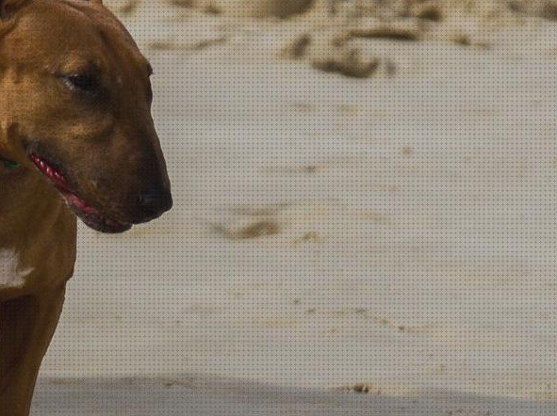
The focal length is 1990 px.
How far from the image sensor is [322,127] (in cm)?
1146

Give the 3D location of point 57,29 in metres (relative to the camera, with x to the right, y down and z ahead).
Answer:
(-0.45, -0.36, 4.01)

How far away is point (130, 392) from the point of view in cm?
645

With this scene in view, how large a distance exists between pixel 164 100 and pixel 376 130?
132 cm

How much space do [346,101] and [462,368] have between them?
5.29 m

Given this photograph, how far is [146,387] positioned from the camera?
6.53m

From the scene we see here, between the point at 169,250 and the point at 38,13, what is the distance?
14.9 ft

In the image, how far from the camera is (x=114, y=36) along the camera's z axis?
407 centimetres

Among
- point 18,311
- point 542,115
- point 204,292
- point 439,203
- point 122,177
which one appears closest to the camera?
point 122,177

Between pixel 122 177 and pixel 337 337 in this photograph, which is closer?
pixel 122 177

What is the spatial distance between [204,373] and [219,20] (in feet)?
23.7

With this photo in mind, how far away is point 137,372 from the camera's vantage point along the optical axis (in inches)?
265

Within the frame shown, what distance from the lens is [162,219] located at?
9.02 meters

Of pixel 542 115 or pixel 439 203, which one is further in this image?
pixel 542 115

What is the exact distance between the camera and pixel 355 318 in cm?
769

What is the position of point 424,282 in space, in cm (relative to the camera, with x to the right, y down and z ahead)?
(61, 31, 828)

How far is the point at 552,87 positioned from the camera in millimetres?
12834

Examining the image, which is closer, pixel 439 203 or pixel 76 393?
pixel 76 393

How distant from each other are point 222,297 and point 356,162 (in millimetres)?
2790

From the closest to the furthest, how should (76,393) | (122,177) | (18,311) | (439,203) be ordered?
(122,177) → (18,311) → (76,393) → (439,203)

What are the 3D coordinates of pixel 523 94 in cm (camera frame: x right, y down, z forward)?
(155, -72, 1264)

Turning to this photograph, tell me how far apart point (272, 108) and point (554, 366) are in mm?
4963

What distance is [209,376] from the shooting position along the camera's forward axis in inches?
265
